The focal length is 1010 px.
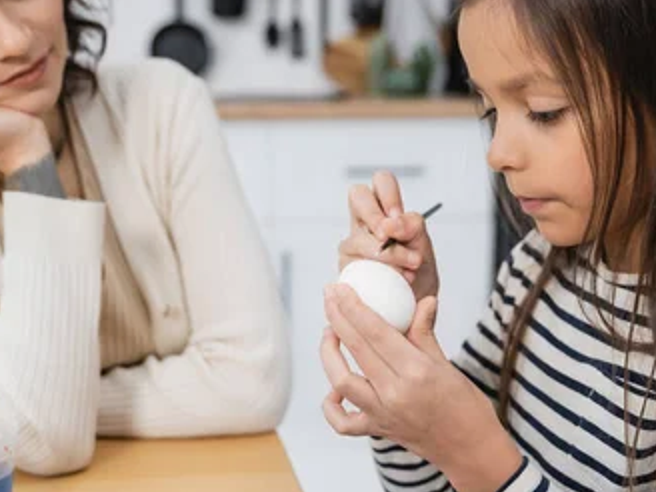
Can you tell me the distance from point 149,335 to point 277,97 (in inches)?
79.0

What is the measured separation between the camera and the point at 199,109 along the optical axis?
4.48ft

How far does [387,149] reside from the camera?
9.10ft

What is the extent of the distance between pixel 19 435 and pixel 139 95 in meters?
0.54

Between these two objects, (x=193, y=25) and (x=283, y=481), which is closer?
(x=283, y=481)

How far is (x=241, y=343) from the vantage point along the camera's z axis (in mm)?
1198

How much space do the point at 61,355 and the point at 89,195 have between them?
12.4 inches

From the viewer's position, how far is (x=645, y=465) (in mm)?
886

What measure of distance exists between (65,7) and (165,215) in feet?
1.02

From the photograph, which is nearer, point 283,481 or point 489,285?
point 283,481

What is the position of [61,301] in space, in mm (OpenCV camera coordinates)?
(-286, 59, 1076)

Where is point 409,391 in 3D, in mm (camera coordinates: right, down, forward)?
(61, 109, 768)

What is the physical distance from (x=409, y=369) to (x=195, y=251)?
1.86 feet

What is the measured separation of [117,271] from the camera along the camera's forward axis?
128cm

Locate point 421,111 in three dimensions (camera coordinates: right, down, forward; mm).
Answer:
(252, -366, 2751)

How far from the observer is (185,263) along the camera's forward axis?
129 centimetres

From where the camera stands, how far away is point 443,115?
277cm

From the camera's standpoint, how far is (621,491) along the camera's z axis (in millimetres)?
903

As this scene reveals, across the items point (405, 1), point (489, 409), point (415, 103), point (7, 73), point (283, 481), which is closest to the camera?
point (489, 409)

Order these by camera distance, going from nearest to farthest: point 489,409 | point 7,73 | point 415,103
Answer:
point 489,409 < point 7,73 < point 415,103

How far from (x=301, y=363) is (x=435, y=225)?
54cm

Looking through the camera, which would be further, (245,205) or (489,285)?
(489,285)

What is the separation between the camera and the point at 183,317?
4.29ft
